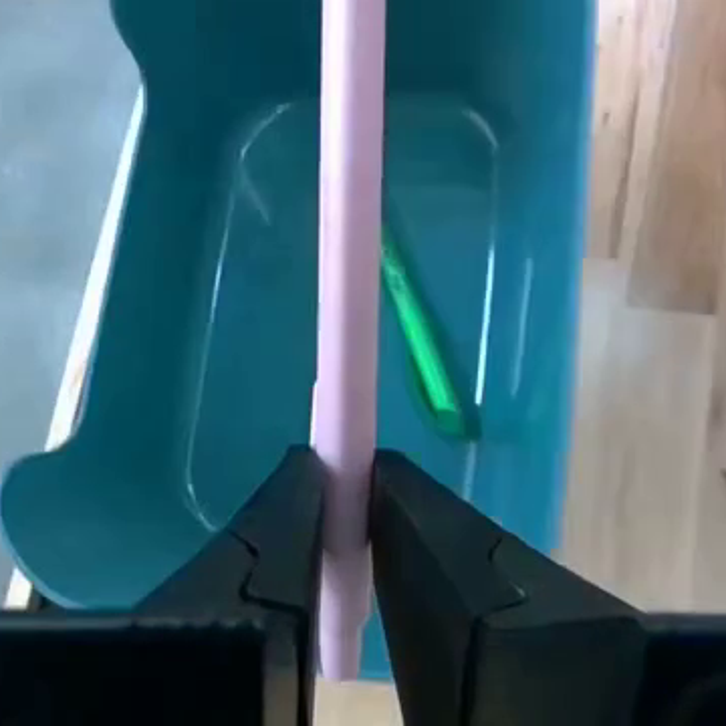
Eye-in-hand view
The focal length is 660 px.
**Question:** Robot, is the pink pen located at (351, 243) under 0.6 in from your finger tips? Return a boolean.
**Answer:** False

